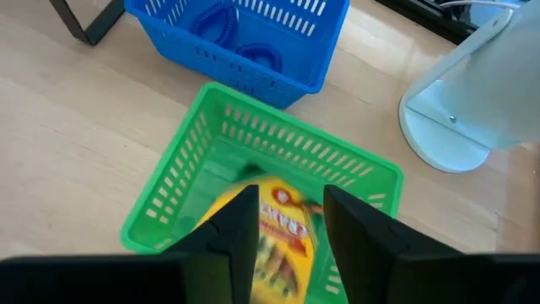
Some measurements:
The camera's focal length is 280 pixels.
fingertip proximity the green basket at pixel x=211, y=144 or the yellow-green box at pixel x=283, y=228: the yellow-green box
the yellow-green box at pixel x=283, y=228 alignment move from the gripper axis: 0.2 cm to the left, then 5.1 cm down
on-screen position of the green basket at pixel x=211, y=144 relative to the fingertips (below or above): above
